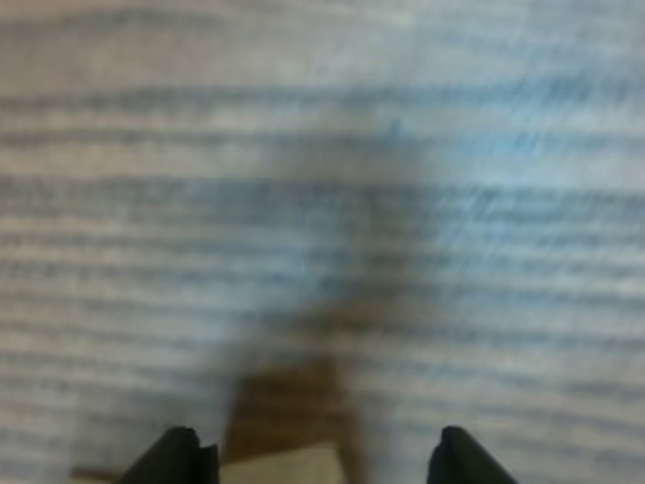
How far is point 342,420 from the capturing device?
0.445 ft

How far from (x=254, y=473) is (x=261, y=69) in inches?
3.52

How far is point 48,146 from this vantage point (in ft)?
0.461

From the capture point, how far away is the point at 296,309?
13.6 centimetres

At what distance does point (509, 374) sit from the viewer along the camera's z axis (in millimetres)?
132

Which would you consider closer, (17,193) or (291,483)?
(291,483)

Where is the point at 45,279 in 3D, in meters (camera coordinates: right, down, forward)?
(-0.067, 0.009, 0.141)

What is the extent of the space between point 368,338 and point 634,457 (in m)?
0.062

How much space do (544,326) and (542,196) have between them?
2.8 cm

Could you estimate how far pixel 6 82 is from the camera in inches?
5.56

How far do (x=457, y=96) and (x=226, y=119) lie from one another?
52mm

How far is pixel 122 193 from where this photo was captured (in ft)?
0.457

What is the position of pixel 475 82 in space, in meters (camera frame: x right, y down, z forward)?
(0.033, -0.035, 0.132)

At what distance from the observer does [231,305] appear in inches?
5.41

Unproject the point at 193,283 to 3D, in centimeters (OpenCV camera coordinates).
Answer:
(-3.0, 1.0, 13.8)

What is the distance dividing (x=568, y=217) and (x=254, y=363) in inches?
3.00

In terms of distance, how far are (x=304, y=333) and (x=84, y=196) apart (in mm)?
61

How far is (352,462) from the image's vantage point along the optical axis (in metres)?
0.135

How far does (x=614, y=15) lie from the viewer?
0.129m
